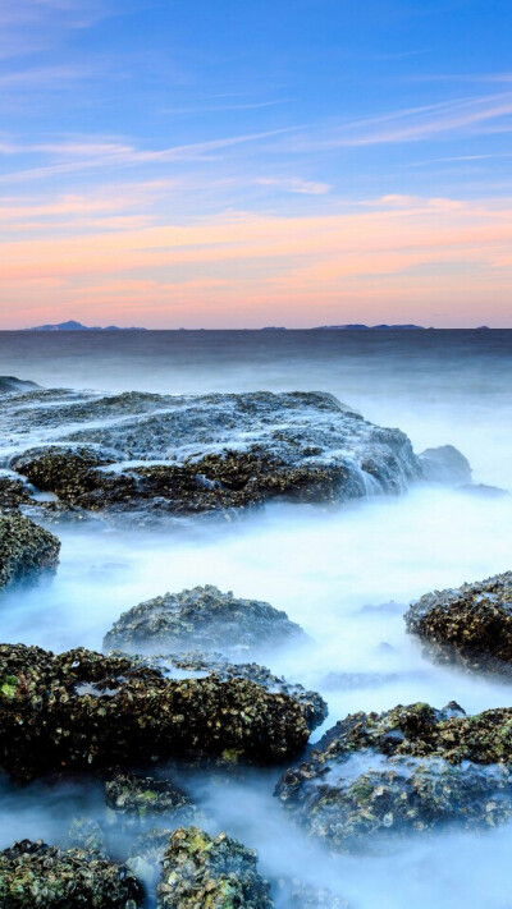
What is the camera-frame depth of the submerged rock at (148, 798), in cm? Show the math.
Opposite edges: (106, 804), (193, 804)
True size across the view ≈ 37.1 cm
Size in the image = 193 − 106 = 87 px
Focal length ≈ 750 px
Depth = focal length × true size ÷ size in the image = 750 × 37.1 ÷ 87 = 319.8 cm
